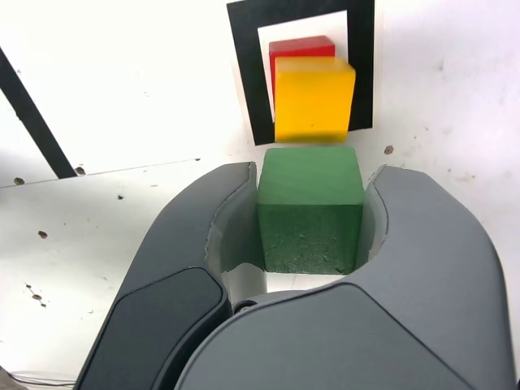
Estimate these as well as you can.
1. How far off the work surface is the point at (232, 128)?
0.0 centimetres
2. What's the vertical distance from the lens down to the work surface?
24.7 centimetres
